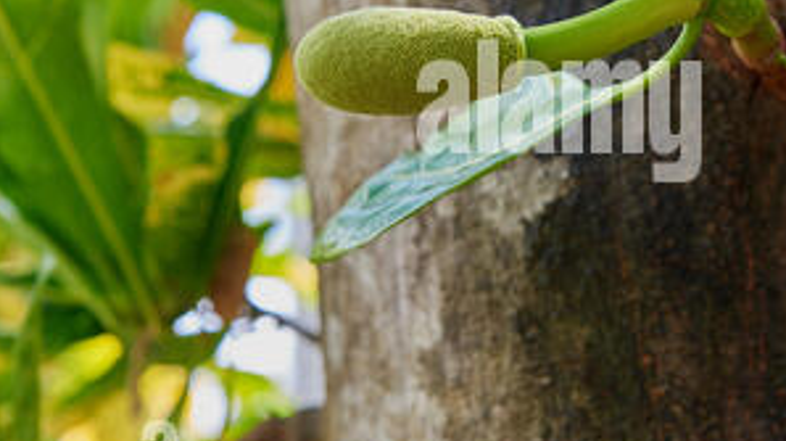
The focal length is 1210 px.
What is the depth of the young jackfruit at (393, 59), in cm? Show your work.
Endpoints: (293, 55), (524, 55)
True size: about 5.6 cm
Apparent size = 524 - 293 = 231 px
Depth = focal length * true size / apparent size = 1210 * 5.6 / 231 = 29.3 cm
